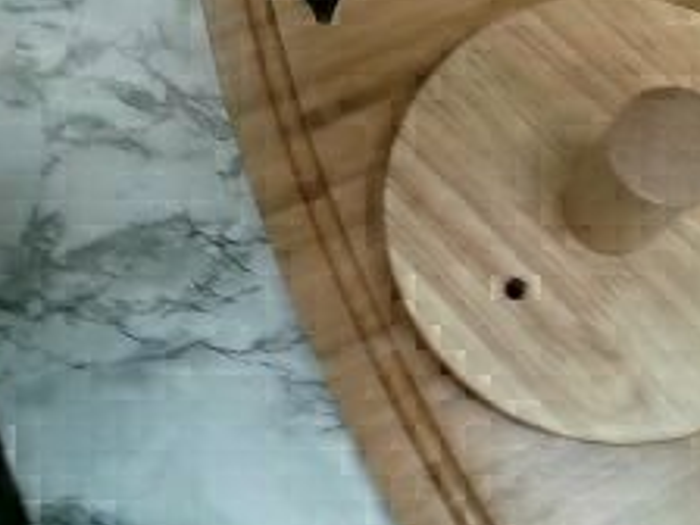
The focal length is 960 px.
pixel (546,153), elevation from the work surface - 4.2 cm
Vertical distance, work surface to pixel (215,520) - 0.0 cm
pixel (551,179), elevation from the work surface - 4.2 cm
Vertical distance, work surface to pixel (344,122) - 1.8 cm
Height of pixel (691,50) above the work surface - 4.2 cm
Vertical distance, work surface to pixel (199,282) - 0.0 cm
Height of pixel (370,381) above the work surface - 1.7 cm
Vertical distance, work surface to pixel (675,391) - 4.1 cm
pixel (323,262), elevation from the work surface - 1.9 cm
